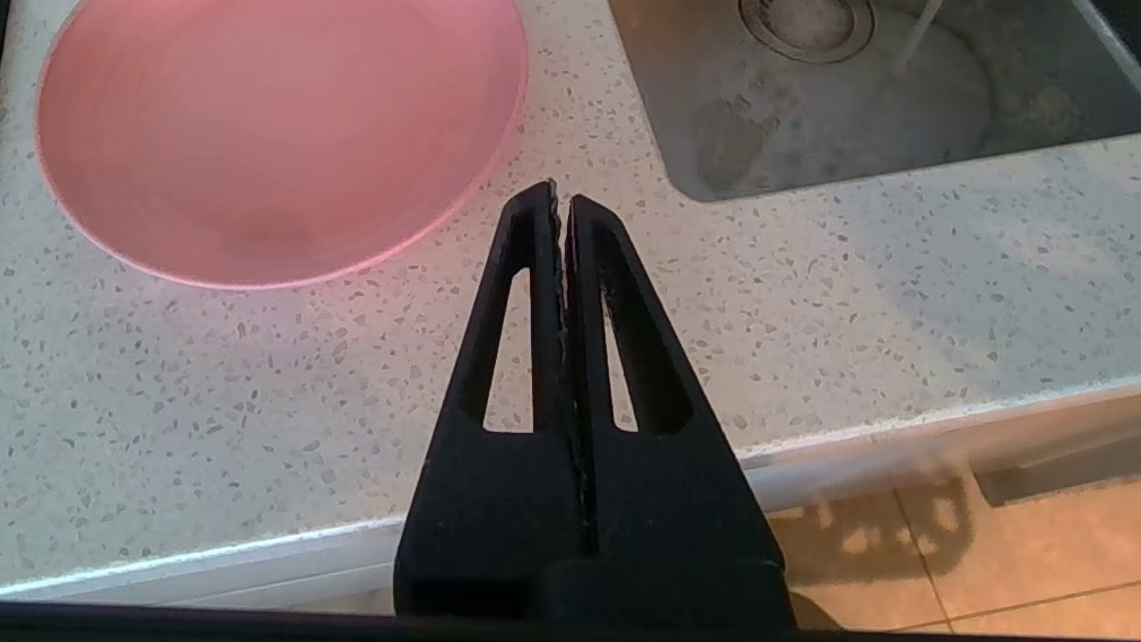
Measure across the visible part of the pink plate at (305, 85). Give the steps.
Real span ~ 20.4 cm
Endpoints: (44, 173), (519, 15)
Span in the image = sqrt((519 - 44)**2 + (173 - 15)**2) = 501 px
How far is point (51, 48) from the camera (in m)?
0.323
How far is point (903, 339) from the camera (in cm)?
28.1
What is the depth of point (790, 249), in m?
0.301
